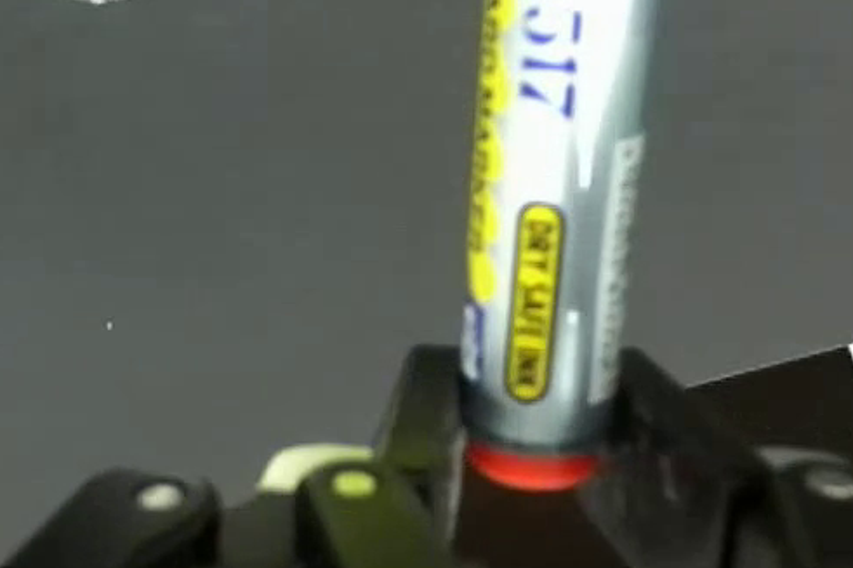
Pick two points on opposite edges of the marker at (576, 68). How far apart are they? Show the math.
True size: about 1.8 cm
Edge pixels: (482, 59), (644, 75)
Size in the image = sqrt((644 - 482)^2 + (75 - 59)^2) = 163 px
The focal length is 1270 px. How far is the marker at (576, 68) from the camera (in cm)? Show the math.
Distance from the camera = focal length * true size / size in the image = 1270 * 1.8 / 163 = 14.0 cm
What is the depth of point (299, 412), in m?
0.557
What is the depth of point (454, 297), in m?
0.509
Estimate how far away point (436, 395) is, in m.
0.153
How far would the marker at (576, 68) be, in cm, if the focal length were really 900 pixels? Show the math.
Distance from the camera = focal length * true size / size in the image = 900 * 1.8 / 163 = 9.9 cm
